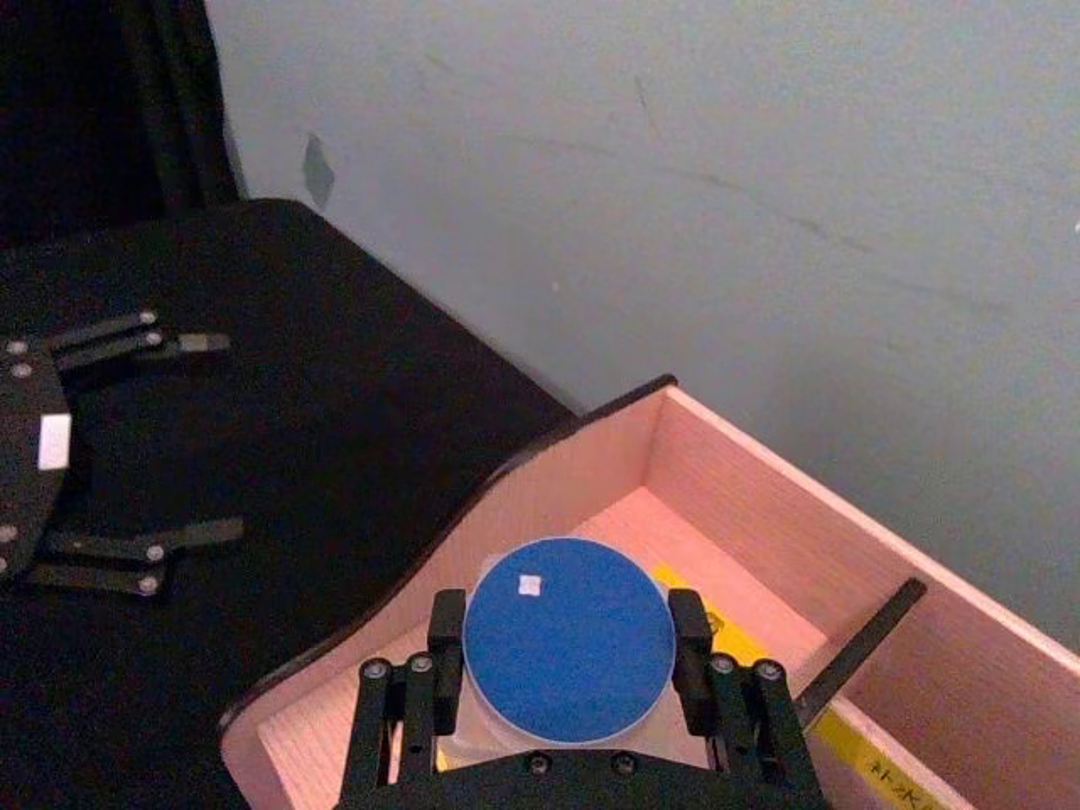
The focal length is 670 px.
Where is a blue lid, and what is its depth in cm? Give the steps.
Location: (567, 623)
Opposite edges: (494, 567), (643, 716)
Size in pixels = sqrt((643 - 494)**2 + (716 - 567)**2) = 211 px
True size ~ 4.5 cm
Distance from the camera = focal length * true size / size in pixels = 670 * 4.5 / 211 = 14.3 cm
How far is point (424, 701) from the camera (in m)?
0.127
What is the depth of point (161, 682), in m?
0.294
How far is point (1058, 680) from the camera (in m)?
0.177
